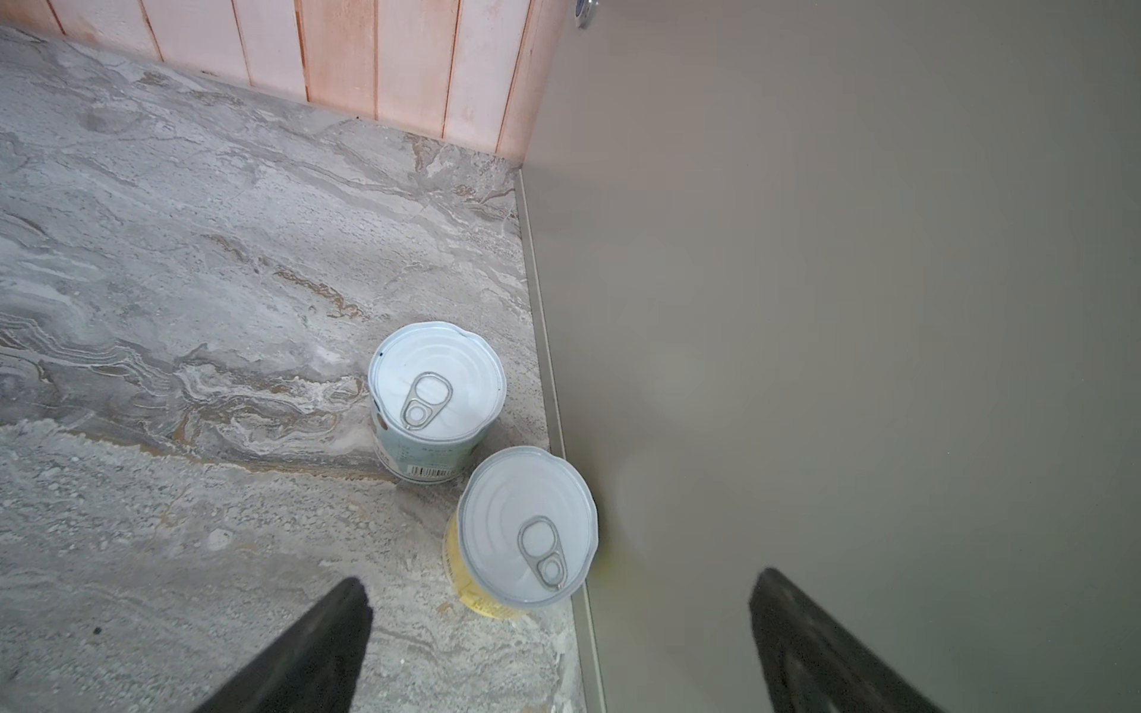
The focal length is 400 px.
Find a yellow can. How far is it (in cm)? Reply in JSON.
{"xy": [520, 540], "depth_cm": 20.0}
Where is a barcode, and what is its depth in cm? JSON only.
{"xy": [418, 471], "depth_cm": 24.0}
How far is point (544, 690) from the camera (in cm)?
22.4
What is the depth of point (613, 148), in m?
0.243
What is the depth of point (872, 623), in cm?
10.3
